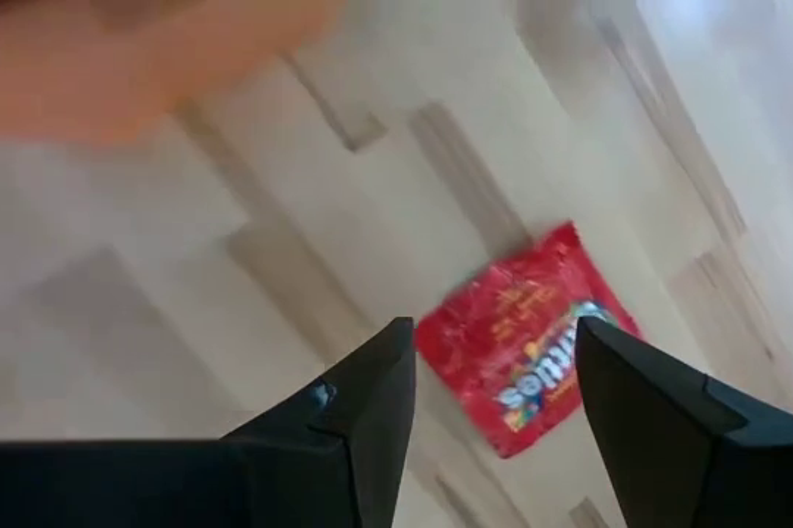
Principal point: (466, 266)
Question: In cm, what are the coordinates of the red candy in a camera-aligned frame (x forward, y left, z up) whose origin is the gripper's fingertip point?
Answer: [8.6, -0.3, -1.2]

